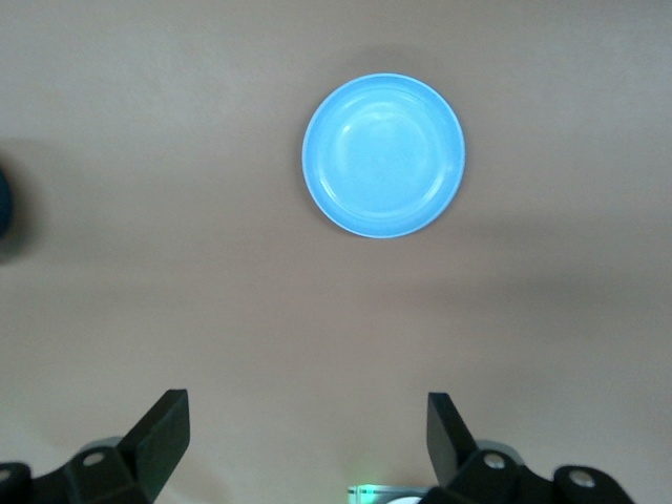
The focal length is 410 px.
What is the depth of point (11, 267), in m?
0.593
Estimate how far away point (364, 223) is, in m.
0.533
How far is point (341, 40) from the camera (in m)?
0.488
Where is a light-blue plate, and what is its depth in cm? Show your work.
Position in the image: (383, 142)
Opposite edges: (383, 74), (383, 237)
Size in the image = 237 - 74 = 163 px
True size ~ 20.0 cm
Distance = focal length * true size / size in the image = 410 * 20.0 / 163 = 50.3 cm
